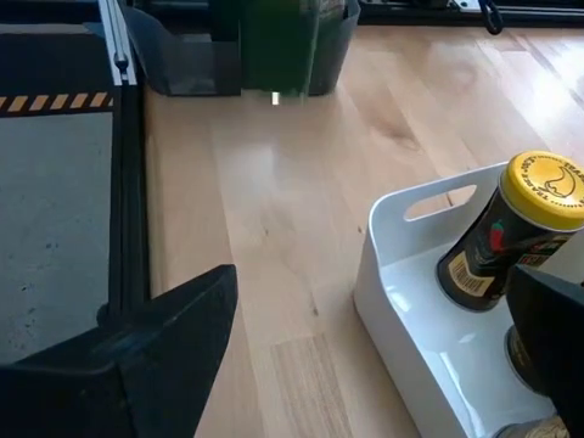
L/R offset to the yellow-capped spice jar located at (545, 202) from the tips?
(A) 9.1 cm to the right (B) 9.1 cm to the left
A
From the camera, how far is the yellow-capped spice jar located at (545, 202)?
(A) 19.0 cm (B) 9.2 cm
A
